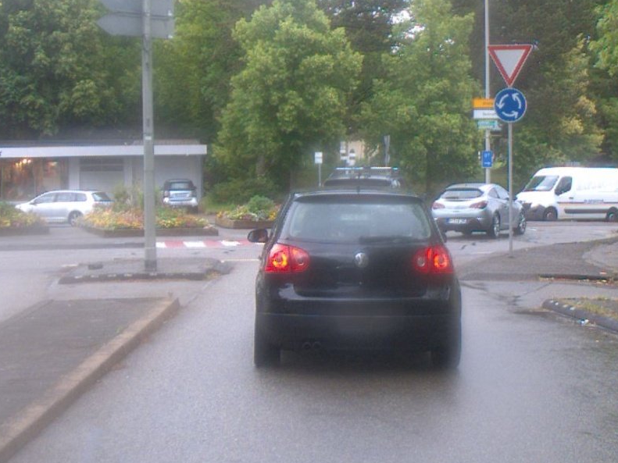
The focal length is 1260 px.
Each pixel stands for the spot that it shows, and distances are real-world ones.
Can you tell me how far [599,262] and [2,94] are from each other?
62048 mm

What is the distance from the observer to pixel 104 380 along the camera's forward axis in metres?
9.67

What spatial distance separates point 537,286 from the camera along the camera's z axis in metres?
18.3

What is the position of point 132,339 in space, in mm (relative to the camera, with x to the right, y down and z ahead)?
(-1585, 919, 11393)

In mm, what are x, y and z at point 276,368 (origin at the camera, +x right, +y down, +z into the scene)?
(-259, 1052, 10190)

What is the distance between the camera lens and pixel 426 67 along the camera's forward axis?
60873 millimetres

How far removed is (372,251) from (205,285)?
9.18m

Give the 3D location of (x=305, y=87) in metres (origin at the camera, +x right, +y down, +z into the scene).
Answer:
(-0.18, -6.28, 57.19)

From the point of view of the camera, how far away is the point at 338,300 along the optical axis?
9735 mm

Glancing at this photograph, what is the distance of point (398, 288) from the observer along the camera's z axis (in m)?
9.82

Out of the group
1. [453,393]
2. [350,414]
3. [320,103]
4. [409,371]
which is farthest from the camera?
[320,103]

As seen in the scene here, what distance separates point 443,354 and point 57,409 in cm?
370

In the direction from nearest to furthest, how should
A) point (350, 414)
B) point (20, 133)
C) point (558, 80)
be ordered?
point (350, 414) → point (558, 80) → point (20, 133)

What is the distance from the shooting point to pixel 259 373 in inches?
395

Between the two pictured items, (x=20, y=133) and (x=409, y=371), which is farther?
(x=20, y=133)

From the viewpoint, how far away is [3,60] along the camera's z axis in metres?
78.0

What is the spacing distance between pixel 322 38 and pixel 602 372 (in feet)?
158

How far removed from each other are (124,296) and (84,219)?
2540 cm

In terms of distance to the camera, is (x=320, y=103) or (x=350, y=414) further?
(x=320, y=103)

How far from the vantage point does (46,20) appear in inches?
3094

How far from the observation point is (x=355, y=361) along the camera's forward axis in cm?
1068

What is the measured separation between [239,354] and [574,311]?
5.18 meters

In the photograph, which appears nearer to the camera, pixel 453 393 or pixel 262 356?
pixel 453 393
